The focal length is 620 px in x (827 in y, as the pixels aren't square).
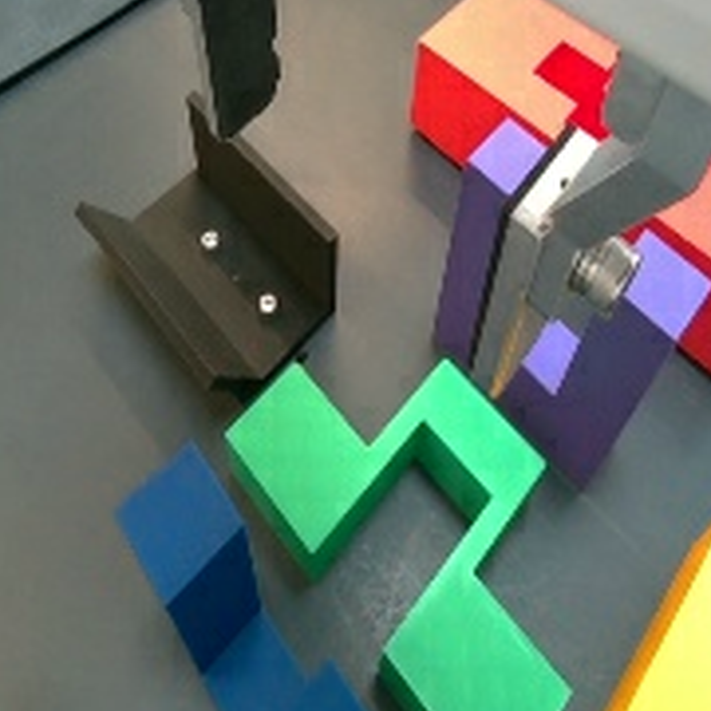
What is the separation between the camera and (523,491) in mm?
278

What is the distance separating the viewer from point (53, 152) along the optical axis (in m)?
0.397

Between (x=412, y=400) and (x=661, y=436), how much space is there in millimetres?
138

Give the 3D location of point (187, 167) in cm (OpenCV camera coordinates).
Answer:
(-11.0, -9.2, 39.6)

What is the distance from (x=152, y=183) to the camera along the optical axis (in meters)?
0.389

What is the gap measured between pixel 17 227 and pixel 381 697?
296mm

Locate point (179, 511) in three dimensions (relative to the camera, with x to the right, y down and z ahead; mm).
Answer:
(-56, 37, 192)

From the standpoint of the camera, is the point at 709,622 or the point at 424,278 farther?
the point at 424,278

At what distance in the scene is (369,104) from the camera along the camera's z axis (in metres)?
0.430

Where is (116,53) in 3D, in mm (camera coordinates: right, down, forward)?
(-177, -168, 443)

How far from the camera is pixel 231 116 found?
13.9 centimetres

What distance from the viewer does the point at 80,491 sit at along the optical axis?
29.9cm

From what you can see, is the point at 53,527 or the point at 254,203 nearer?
the point at 53,527

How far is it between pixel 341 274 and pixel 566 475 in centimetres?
14.9

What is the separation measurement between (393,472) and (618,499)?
0.114 meters

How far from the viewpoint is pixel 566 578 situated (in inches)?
11.57

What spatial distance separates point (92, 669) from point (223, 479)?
8.5 centimetres

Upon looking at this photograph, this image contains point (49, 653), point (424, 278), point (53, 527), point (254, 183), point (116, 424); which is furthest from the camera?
point (424, 278)

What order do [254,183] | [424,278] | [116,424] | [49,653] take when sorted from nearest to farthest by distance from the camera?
1. [49,653]
2. [116,424]
3. [254,183]
4. [424,278]

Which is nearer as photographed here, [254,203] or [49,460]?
[49,460]

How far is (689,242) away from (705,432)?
76 mm

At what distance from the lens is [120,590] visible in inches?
11.00

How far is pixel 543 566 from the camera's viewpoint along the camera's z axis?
0.296 metres
